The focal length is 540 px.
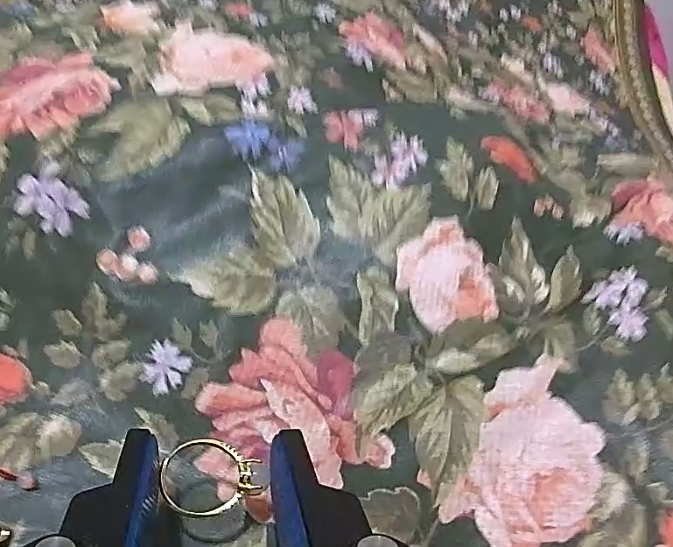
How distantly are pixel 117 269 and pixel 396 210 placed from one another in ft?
0.287

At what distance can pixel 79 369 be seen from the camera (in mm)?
143

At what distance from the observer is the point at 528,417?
125mm

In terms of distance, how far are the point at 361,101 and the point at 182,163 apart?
0.080 metres

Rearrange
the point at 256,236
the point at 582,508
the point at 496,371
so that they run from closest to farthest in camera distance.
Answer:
1. the point at 582,508
2. the point at 496,371
3. the point at 256,236

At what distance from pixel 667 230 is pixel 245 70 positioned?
0.173m

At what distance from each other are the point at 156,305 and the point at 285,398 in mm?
47

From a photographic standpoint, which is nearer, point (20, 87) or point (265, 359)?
point (265, 359)

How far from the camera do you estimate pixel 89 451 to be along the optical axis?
0.431ft

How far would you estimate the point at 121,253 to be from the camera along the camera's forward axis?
0.154 m

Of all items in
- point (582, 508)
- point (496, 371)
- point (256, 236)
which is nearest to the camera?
point (582, 508)

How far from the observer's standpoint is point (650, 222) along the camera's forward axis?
0.172 m

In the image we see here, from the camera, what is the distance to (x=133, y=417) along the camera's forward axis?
0.456 ft

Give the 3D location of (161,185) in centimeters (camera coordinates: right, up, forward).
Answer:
(-5.4, 2.8, 16.1)

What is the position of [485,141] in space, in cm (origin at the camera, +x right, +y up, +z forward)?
(5.8, 5.0, 19.8)

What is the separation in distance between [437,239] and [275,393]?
68 millimetres

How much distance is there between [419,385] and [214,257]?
2.75 inches

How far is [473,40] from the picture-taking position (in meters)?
0.470

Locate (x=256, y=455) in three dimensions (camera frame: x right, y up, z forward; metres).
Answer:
(-0.020, -0.048, 0.138)

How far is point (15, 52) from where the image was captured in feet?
0.635

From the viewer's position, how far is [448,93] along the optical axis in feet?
1.028

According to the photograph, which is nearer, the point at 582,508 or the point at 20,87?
the point at 582,508

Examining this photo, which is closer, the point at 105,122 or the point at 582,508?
the point at 582,508
